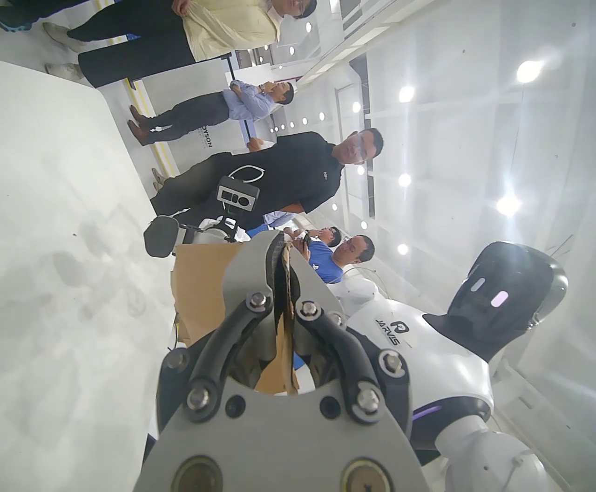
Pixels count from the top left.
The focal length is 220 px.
What's the 3D distance the surface at (336, 19) to the surface at (229, 184)?
502.2 centimeters.

Depth to the surface at (342, 290), please.
67.6 centimeters.

Please tell me the depth of the surface at (229, 184) as seen from the camera.
35.9 centimeters.

Camera distance of the surface at (83, 108)?
43.9 centimeters.

